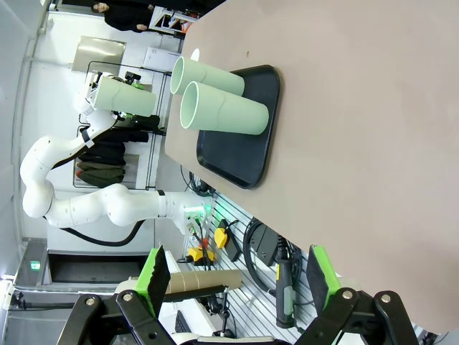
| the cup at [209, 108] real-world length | 173 mm |
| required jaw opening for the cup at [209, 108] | 73 mm |
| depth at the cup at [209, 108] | 432 mm |
